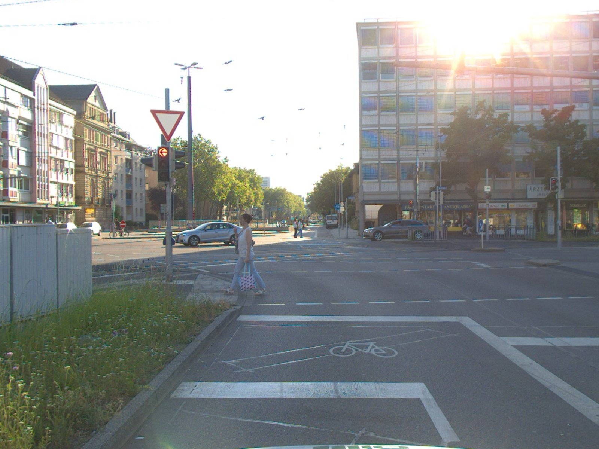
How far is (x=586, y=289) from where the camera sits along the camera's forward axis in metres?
12.9

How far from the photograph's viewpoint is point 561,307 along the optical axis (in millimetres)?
10365

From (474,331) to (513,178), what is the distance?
169 ft

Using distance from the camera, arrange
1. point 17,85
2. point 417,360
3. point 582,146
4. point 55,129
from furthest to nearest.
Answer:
point 55,129, point 17,85, point 582,146, point 417,360

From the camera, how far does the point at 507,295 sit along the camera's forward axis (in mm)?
12143

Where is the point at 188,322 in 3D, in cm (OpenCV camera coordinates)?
(-143, 120, 785)

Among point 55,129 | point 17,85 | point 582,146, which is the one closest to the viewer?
point 582,146

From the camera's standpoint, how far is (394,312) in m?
9.91

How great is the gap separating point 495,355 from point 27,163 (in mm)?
74471

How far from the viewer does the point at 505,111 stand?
56369 millimetres

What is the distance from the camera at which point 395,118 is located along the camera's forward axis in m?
57.7

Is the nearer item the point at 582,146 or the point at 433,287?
the point at 433,287

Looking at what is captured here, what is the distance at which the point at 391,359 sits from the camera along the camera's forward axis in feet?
21.8

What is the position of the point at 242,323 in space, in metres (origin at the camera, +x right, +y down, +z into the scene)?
(-0.85, 1.38, 8.97)

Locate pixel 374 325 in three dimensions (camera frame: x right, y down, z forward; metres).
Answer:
(1.09, 1.39, 8.69)

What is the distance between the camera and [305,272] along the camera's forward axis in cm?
1754

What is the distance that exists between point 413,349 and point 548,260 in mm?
14295

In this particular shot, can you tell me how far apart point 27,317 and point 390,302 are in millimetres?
6265

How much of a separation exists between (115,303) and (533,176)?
178ft

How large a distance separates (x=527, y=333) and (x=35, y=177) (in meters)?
74.6

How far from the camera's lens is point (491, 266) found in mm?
18718

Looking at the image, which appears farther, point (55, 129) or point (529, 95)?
point (55, 129)
